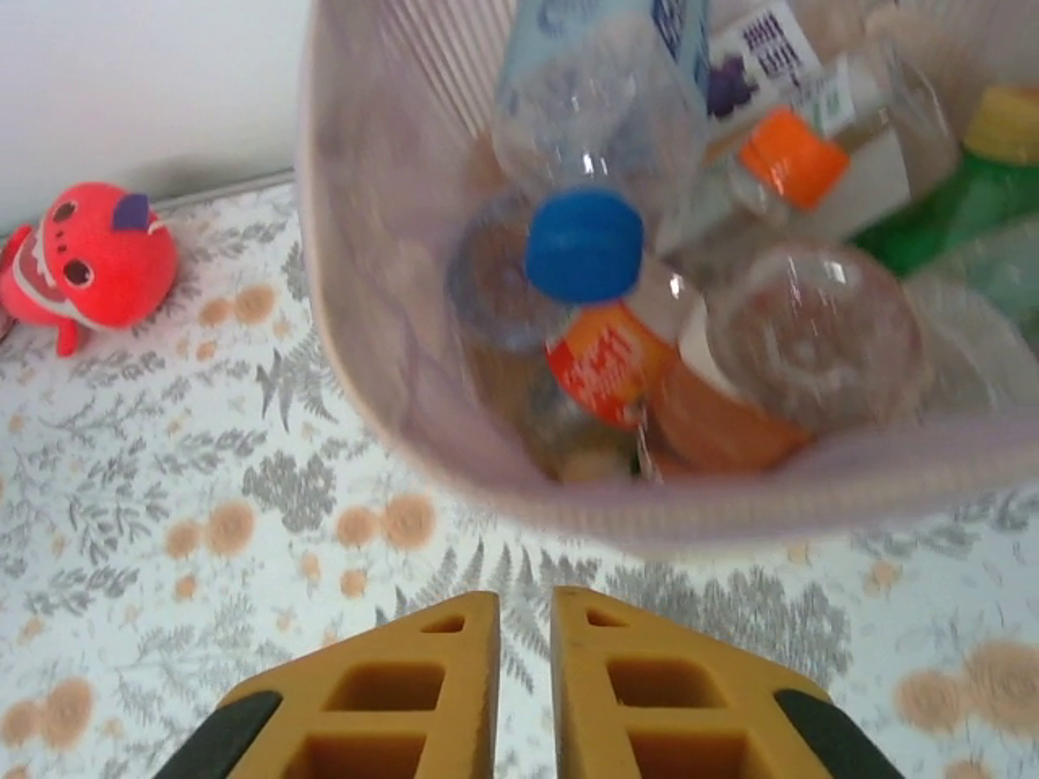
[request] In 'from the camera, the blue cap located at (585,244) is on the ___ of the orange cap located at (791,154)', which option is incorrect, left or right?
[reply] Right.
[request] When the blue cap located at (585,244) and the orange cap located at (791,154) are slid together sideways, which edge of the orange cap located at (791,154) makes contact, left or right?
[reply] Left.
